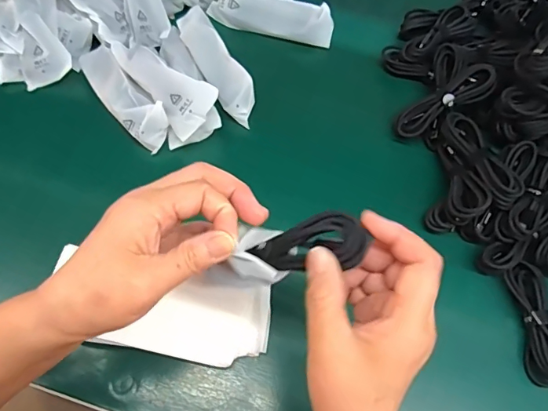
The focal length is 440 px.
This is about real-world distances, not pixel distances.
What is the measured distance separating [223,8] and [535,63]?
34.1cm

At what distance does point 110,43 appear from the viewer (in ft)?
1.622

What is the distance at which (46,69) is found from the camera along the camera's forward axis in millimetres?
483

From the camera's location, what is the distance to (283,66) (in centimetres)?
52.5

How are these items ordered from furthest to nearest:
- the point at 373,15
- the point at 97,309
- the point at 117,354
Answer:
the point at 373,15
the point at 117,354
the point at 97,309

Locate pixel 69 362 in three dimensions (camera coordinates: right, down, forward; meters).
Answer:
(-0.178, 0.137, 0.377)

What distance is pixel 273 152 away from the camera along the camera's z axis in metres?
0.513

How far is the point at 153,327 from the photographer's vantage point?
383mm

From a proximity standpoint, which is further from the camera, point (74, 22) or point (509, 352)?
point (74, 22)

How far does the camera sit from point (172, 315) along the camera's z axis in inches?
15.26

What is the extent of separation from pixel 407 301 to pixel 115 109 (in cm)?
36.3

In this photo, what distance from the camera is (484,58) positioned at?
1.705 ft

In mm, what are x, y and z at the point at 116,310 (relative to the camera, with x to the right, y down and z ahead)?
(-82, 55, 227)

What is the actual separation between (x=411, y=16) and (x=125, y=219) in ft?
1.521

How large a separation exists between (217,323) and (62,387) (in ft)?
0.471

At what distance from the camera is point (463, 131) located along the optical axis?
1.525 ft

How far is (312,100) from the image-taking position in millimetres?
521

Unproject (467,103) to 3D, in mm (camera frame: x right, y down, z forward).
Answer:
(209, -110, 487)

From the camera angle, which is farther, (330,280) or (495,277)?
(495,277)

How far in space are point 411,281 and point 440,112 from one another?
0.301 meters

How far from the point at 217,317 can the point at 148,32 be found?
1.102 ft

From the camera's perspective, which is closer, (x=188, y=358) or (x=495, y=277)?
(x=188, y=358)

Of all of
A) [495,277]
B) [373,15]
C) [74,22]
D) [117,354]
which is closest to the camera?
[117,354]
